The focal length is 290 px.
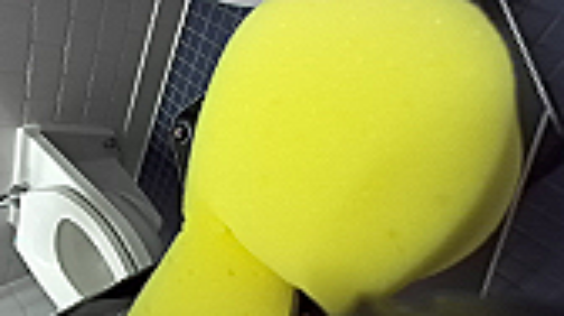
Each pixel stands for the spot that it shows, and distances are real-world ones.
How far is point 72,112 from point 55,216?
0.36 meters

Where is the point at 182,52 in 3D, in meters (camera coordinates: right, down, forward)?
(-0.312, -0.372, 1.004)

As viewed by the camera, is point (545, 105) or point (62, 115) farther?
point (62, 115)

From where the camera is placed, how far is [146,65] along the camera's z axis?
3.383ft

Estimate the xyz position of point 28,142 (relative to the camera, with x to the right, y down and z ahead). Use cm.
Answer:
(-68.0, -4.9, 80.6)

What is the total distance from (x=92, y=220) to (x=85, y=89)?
492 mm

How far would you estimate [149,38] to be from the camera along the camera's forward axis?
1013mm

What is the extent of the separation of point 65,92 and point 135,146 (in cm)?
29.1

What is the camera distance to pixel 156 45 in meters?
1.03

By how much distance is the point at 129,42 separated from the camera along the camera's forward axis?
99.4 centimetres

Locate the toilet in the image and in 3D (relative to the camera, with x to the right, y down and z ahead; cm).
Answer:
[58,226], at (-56.1, 17.3, 76.0)

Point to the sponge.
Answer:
[354, 152]

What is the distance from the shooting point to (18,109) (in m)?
0.83

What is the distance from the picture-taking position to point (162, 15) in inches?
39.63

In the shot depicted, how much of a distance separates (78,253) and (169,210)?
0.39 metres

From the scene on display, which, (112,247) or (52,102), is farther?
(52,102)

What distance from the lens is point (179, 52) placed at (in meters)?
1.01

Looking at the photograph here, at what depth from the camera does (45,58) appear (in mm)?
846

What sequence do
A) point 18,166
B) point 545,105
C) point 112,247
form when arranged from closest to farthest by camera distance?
point 545,105, point 112,247, point 18,166
